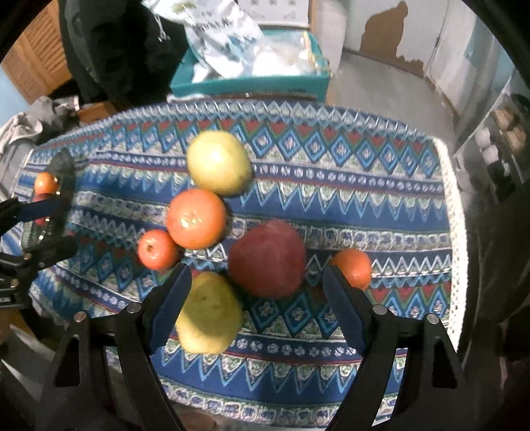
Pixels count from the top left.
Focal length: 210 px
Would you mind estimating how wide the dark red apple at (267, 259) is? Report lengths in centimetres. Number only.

6.5

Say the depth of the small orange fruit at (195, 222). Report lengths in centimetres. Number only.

18.8

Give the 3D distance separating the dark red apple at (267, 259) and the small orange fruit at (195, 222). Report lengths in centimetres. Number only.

7.8

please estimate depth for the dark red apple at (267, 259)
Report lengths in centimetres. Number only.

15.7

